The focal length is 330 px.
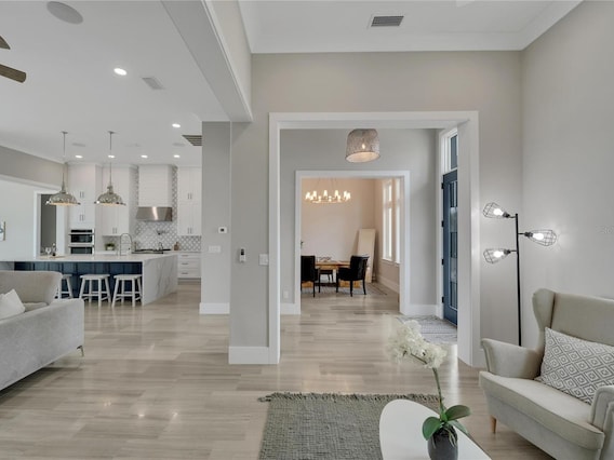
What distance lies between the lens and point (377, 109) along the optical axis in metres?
3.54

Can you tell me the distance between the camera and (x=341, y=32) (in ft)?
11.2

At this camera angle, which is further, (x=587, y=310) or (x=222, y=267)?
(x=222, y=267)

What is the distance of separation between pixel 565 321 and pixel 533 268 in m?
1.04

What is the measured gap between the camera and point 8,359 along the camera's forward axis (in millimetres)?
2577

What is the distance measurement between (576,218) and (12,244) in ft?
39.3

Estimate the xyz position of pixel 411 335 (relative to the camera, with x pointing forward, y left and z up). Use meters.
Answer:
(1.48, -0.46, -0.47)

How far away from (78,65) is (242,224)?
2.67 meters

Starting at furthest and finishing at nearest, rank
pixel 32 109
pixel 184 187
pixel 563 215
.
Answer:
pixel 184 187 > pixel 32 109 > pixel 563 215

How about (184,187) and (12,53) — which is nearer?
(12,53)

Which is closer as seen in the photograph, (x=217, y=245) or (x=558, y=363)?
(x=558, y=363)

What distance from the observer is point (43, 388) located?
2862 millimetres

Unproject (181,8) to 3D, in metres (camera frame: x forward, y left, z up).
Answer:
(1.67, 0.65, 1.14)

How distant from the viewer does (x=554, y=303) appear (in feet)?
8.47

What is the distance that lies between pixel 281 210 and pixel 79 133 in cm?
431

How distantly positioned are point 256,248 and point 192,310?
3089 mm

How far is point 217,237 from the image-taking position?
5.86 m

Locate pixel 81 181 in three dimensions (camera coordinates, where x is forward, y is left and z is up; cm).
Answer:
(855, 605, 129)

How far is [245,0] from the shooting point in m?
2.86

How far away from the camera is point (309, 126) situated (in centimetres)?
370

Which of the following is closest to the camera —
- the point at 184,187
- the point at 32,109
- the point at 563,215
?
the point at 563,215

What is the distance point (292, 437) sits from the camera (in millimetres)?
2240

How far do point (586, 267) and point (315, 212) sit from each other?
726cm
